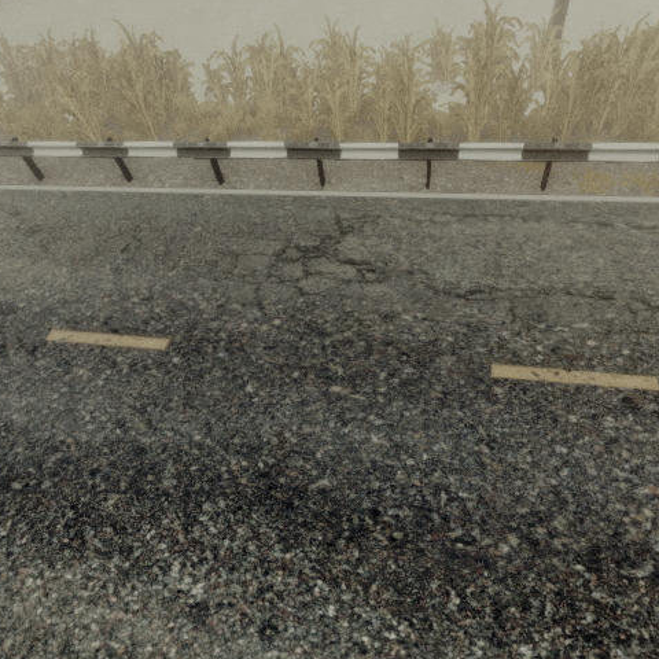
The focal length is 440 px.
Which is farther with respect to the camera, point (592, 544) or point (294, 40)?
point (294, 40)

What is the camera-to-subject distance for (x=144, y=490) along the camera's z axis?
469 centimetres

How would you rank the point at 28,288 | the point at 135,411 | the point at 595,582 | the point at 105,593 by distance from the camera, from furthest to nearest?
1. the point at 28,288
2. the point at 135,411
3. the point at 105,593
4. the point at 595,582

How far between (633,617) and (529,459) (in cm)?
143

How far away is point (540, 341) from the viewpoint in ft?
16.7

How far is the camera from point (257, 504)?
441cm

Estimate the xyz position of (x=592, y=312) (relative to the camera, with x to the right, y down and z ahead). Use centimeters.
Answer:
(330, -21, 525)

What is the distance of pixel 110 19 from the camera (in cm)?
2026

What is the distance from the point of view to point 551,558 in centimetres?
369

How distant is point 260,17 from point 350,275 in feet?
56.1

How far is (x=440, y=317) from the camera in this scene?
218 inches

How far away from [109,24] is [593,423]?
24267 millimetres

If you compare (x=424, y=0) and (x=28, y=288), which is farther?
(x=424, y=0)

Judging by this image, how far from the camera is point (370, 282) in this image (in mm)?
6141

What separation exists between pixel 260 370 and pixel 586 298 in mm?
4237

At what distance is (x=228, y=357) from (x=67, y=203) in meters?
5.46

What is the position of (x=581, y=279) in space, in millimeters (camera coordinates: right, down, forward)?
(3384, -669, 5635)

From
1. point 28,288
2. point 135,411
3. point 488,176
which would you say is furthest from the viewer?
point 488,176

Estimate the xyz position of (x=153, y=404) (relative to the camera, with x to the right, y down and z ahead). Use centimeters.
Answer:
(-205, 88, 534)

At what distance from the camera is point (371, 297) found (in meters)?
5.95

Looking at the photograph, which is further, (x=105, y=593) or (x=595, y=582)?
(x=105, y=593)

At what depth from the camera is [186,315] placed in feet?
20.4

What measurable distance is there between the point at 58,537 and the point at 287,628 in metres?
2.49
